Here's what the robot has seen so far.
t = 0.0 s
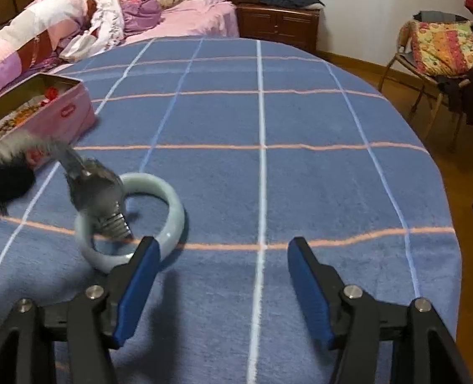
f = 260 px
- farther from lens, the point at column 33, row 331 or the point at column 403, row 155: The point at column 403, row 155.
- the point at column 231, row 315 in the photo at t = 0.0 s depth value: 4.7 inches.
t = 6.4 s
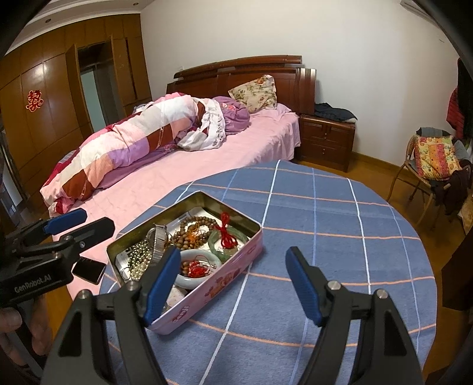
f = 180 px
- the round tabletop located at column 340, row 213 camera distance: 11.6 inches.
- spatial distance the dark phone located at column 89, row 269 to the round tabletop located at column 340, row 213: 26.6 inches.
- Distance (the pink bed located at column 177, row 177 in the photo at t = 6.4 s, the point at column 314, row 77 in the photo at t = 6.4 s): 60.8 inches.
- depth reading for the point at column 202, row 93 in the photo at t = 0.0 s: 10.2 inches.
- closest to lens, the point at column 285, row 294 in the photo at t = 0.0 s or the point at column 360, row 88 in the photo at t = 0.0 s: The point at column 285, row 294 in the photo at t = 0.0 s.
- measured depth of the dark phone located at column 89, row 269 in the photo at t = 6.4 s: 15.9 inches.
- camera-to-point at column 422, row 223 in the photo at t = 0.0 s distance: 5.4 inches.
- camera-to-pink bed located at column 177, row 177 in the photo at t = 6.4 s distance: 29.7 inches.
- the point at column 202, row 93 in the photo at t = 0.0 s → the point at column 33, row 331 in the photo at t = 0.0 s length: 10.2 inches.
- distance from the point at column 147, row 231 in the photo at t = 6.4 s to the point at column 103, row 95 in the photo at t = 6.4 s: 139.4 inches.
